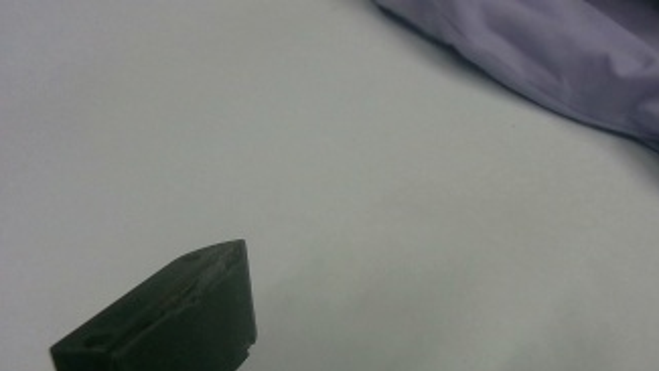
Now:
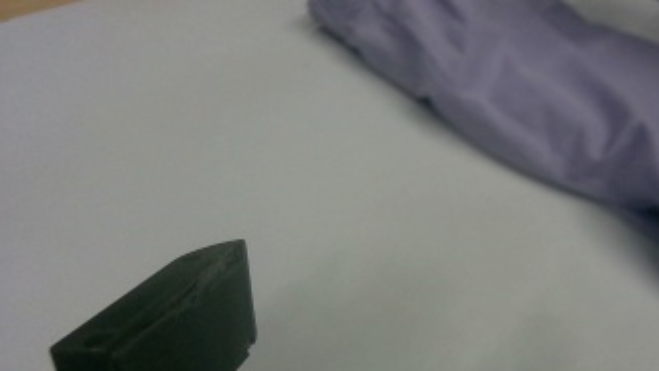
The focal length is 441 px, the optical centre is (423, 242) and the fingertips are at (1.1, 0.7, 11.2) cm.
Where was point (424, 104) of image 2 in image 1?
[450, 51]
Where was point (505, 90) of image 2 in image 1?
[526, 28]
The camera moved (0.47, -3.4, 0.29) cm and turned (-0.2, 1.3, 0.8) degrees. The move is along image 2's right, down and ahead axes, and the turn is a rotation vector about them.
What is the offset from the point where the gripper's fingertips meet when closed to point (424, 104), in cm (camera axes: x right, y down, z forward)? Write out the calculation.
Match in image 1: (450, 51)
Lens distortion: small
With the camera's turn undone = (450, 51) rotated by (0.2, -1.3, -0.8) degrees = (437, 49)
Disparity in y = 49 - 104 = -55 px
Pixels from centre = 49 - 242 = -193 px
Depth = (focal length × move down - pixels from centre × move ahead) / disparity = (441 × (-3.4) - (-193) × 0.29) / (-55) = (-1499.4 - (-55.97)) / (-55) = -1443.43 / (-55) = 26.2 cm
Right of the camera = (x - centre x) × depth / focal length = (424 - 423) × 26.2 / 441 = 0.1 cm
Down from the camera = (y - centre y) × depth / focal length = (104 - 242) × 26.2 / 441 = -8.2 cm
Offset = (right, down, depth) - fingertips = (0.1, -8.2, 26.2) - (1.1, 0.7, 11.2) = (-1.0, -8.9, 15.0) cm
Between the fingers? no
